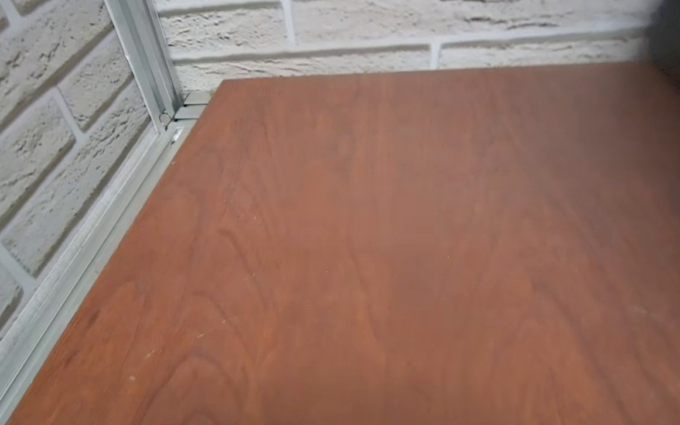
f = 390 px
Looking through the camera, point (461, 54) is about 414 millimetres away.
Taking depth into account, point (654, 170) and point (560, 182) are 60 millimetres apart.
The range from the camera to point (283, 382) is 190 millimetres.
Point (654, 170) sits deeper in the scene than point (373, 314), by 73 millimetres.
